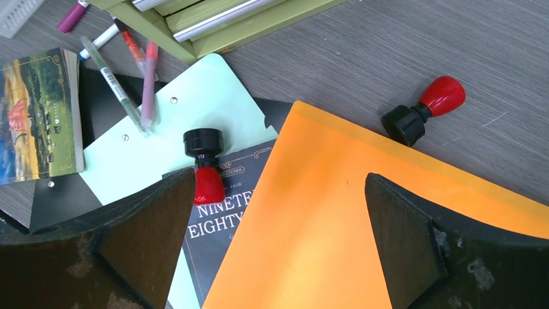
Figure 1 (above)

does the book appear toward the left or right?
left

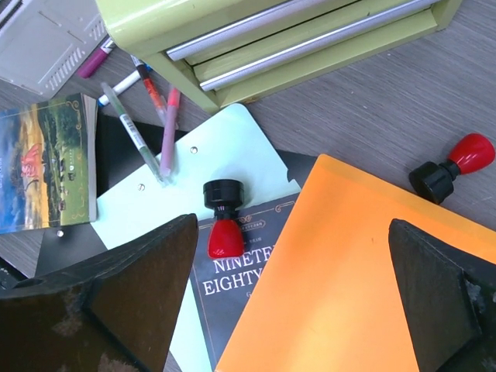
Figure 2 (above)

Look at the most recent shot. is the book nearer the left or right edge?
right

